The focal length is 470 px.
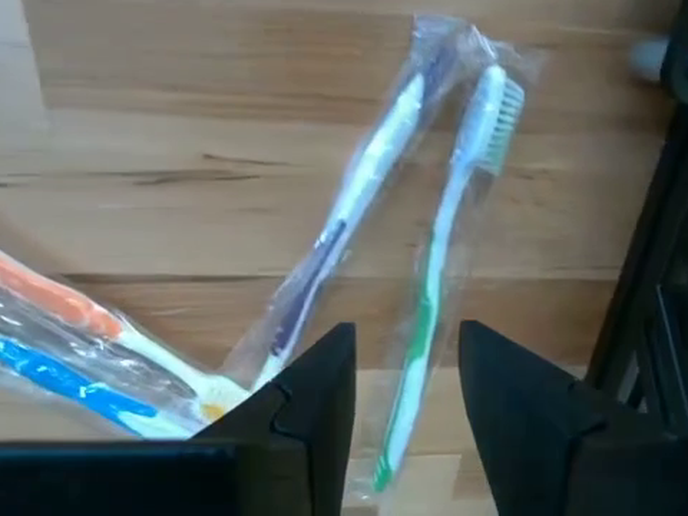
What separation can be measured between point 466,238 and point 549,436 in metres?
0.12

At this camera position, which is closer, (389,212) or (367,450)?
(389,212)

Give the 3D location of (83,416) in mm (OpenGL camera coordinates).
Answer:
(-107, -66, -197)

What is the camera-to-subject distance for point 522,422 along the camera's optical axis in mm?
70

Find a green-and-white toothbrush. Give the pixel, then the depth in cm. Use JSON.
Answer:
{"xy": [435, 273], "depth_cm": 17.4}

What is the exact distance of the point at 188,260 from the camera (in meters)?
0.17

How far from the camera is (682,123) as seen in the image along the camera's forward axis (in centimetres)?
14.7

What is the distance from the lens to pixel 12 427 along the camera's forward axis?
19.8 centimetres

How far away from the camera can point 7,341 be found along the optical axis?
173 mm

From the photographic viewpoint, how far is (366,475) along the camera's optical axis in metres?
0.23

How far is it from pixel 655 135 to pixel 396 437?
0.523 ft

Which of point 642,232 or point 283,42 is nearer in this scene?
point 283,42

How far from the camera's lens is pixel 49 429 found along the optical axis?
200mm

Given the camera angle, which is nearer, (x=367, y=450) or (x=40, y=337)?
(x=40, y=337)

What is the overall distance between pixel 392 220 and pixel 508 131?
0.05 metres

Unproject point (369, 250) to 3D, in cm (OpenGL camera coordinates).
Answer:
(1.0, 0.3, -17.1)

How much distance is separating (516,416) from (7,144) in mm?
163

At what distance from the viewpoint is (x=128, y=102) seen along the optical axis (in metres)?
0.14
